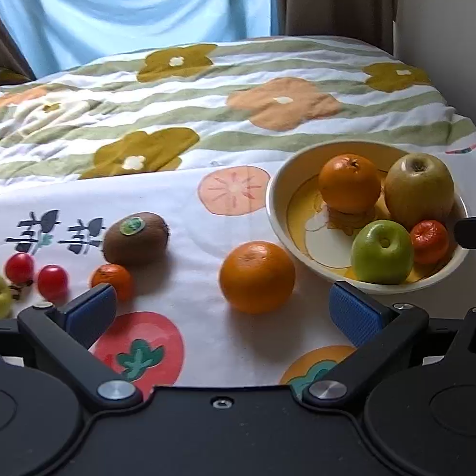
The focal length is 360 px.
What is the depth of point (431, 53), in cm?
105.2
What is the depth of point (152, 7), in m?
1.388
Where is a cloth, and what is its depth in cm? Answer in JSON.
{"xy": [210, 353], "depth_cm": 25.4}
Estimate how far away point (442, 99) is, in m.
0.780
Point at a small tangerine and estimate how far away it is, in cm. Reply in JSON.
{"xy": [429, 241], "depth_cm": 26.1}
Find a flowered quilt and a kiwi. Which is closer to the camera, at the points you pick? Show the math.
Flowered quilt: pixel (181, 113), depth ≈ 86.7 cm
Kiwi: pixel (135, 238), depth ≈ 30.5 cm
Depths: 30.5 < 86.7
Closer to the camera: kiwi
